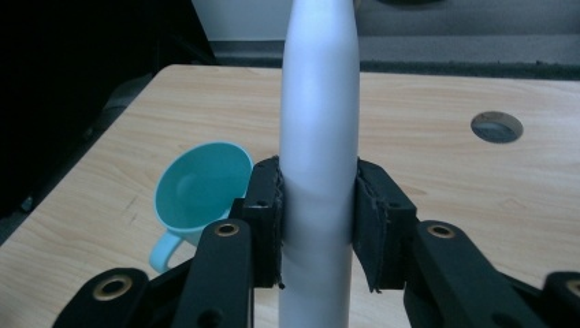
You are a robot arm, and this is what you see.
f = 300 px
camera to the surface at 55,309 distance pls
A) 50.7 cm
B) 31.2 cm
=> B) 31.2 cm
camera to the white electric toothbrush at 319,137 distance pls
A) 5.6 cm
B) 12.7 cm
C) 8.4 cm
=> C) 8.4 cm
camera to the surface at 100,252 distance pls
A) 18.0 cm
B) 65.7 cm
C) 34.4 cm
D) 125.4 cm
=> C) 34.4 cm
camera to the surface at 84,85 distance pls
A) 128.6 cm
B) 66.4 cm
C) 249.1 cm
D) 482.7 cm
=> A) 128.6 cm
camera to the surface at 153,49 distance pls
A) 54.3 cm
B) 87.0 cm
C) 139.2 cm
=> C) 139.2 cm
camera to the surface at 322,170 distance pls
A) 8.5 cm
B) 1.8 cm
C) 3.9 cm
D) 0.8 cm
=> A) 8.5 cm
